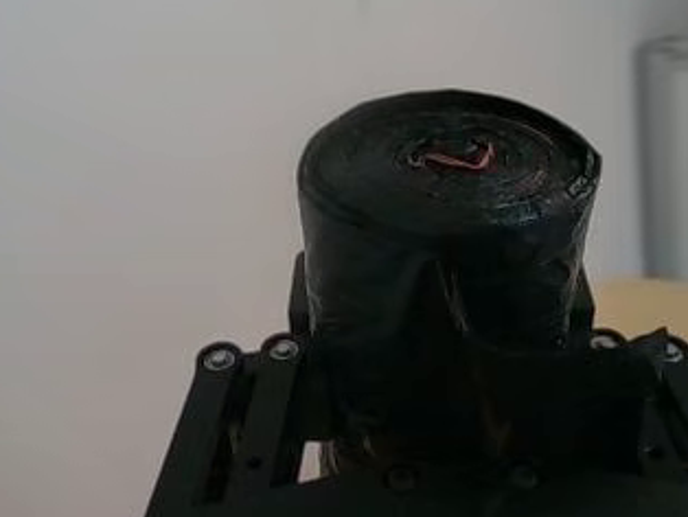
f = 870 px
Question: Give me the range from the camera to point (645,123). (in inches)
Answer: Estimated at 34 in.

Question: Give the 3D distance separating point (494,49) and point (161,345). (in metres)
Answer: Best guess: 0.35 m.

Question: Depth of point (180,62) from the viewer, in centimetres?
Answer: Approximately 46 cm.

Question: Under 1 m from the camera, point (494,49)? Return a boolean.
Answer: True

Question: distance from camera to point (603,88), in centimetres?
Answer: It's roughly 80 cm from the lens.

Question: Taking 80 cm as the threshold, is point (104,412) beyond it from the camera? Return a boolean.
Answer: False

